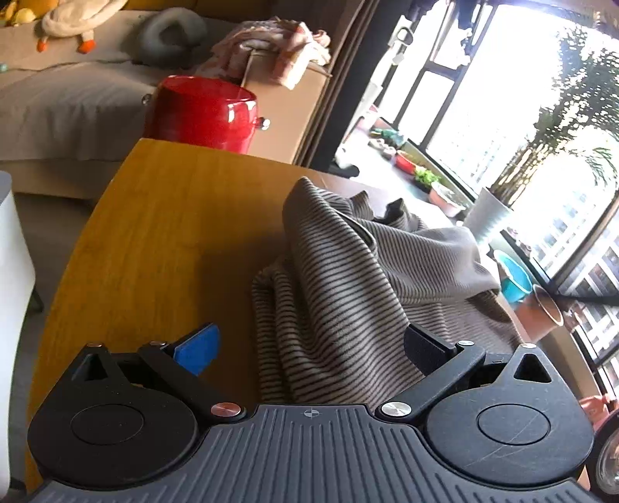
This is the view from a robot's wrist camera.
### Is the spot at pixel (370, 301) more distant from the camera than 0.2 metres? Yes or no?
No

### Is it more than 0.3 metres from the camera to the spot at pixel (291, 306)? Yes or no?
No

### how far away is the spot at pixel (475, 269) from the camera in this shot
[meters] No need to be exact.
0.28 metres.

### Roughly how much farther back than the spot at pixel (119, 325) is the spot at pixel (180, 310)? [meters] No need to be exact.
Approximately 0.03 metres.

